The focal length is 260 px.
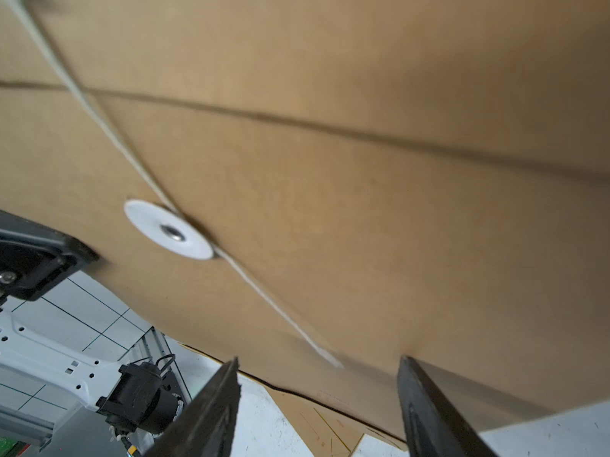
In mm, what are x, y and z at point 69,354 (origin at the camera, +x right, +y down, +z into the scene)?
(-364, 183, 416)

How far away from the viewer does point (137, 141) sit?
0.056 meters

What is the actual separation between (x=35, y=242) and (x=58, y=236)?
0.045 feet

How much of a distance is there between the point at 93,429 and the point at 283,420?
46.9 cm

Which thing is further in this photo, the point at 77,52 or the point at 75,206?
the point at 75,206

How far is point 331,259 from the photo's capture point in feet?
0.222

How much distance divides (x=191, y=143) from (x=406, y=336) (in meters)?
0.081

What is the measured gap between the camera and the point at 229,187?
57mm

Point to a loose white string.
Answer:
(278, 312)

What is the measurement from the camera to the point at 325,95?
3.7cm

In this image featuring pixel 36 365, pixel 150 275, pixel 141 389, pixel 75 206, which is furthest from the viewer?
pixel 141 389

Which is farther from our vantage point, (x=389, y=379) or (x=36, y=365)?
(x=36, y=365)

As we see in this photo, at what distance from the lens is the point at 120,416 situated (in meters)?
0.424

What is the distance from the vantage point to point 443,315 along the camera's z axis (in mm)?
68

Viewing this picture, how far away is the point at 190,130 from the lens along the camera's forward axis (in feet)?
0.160

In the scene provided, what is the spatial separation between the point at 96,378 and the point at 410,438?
0.523 metres

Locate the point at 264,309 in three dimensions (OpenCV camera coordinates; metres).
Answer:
(-0.017, 0.032, 0.110)

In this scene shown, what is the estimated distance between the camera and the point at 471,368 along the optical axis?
0.082m
